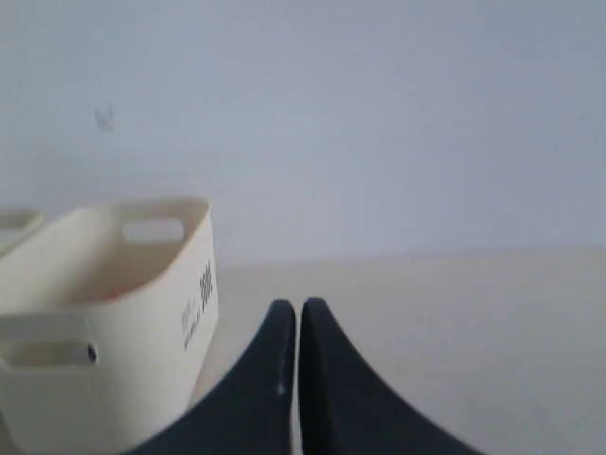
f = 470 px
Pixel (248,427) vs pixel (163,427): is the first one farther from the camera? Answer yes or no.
no
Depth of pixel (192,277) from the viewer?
roughly 45.6 cm
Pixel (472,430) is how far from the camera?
roughly 38.5 cm
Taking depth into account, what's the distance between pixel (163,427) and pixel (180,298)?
roughly 11.0 cm
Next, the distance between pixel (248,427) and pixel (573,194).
roughly 69.5 cm
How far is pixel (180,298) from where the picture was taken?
roughly 42.0 cm
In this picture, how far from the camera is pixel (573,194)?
roughly 64.5 cm
